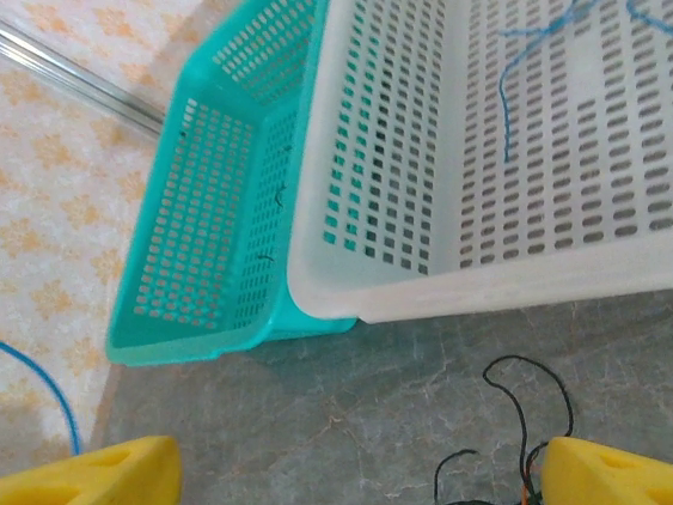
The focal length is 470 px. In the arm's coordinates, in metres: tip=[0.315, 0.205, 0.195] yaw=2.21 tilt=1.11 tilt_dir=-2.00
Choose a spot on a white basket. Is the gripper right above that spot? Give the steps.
White basket: at (612, 200)
Spot straight below the gripper: (636, 484)
Offset right in the picture ≈ 0.024 m (as if seen from straight overhead; perspective puts the point's pixel left of the landing spot)
Offset up in the picture ≈ 0.138 m
Picture right, in the arm's axes = (cos(yaw), sin(yaw)) = (cos(2.21), sin(2.21)) = (-0.597, 0.803)
Picture up, in the arm's axes = (-sin(yaw), cos(yaw)) = (-0.803, -0.597)
Move = offset right × picture right + offset up × picture up = 0.024 × (-0.597, 0.803) + 0.138 × (-0.803, -0.597) = (-0.125, -0.063) m
Goal = tip + move = (0.315, 0.205) + (-0.125, -0.063) = (0.190, 0.142) m
Length of the move = √((-0.125)² + (-0.063)²) = 0.140 m
Lined up (within 0.02 m)? 0.140 ≥ 0.02, so no
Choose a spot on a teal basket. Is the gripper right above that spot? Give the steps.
Teal basket: at (203, 293)
Spot straight below the gripper: (636, 484)
Offset right in the picture ≈ -0.353 m
Offset up in the picture ≈ 0.190 m
Picture right, in the arm's axes = (cos(yaw), sin(yaw)) = (cos(2.21), sin(2.21)) = (-0.597, 0.803)
Picture up, in the arm's axes = (-sin(yaw), cos(yaw)) = (-0.803, -0.597)
Move = offset right × picture right + offset up × picture up = -0.353 × (-0.597, 0.803) + 0.190 × (-0.803, -0.597) = (0.058, -0.397) m
Goal = tip + move = (0.315, 0.205) + (0.058, -0.397) = (0.373, -0.192) m
Length of the move = √(0.058² + (-0.397)²) = 0.401 m
Lined up (within 0.02 m)? 0.401 ≥ 0.02, so no
